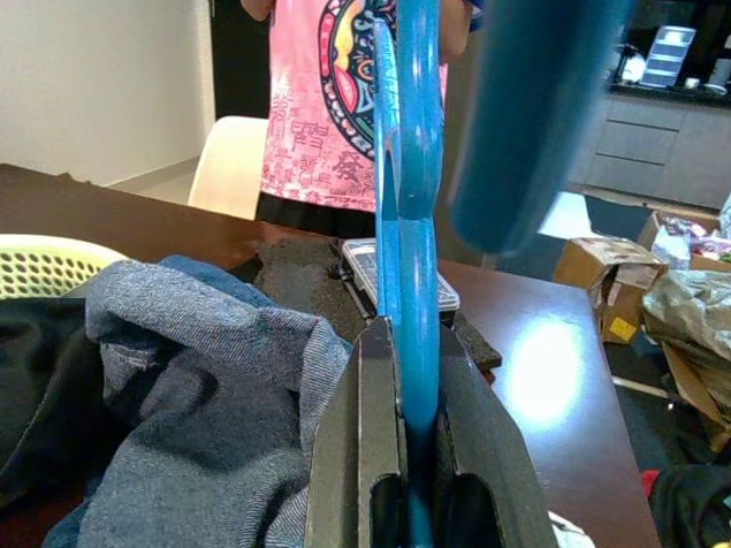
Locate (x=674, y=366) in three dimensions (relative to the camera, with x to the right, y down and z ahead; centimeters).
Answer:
(91.6, 27.5, 138.3)

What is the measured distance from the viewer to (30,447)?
0.694ft

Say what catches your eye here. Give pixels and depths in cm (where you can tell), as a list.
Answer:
- pink shirt (320, 103): 75.3 cm
- brown table (548, 345): 51.3 cm
- blue hanger (406, 172)

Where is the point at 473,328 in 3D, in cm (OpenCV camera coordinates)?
(12.1, 6.1, 52.3)

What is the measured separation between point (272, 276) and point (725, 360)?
131.7 centimetres

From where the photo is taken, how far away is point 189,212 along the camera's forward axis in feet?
2.538

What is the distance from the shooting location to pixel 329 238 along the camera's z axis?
0.706m

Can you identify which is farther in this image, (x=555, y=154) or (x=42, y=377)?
(x=42, y=377)

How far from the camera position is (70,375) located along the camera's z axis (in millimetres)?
213

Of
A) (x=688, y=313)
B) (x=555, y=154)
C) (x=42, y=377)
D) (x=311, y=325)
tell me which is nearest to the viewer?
(x=555, y=154)

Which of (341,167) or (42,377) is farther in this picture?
(341,167)

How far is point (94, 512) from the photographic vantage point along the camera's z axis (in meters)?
0.177

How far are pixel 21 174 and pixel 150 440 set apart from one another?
35.15 inches

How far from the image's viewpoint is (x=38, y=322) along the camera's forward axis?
22.6cm

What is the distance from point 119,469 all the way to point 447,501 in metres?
0.170

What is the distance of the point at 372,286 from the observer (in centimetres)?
48.7

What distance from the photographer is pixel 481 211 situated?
0.070 m

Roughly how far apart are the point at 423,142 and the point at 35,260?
496 millimetres
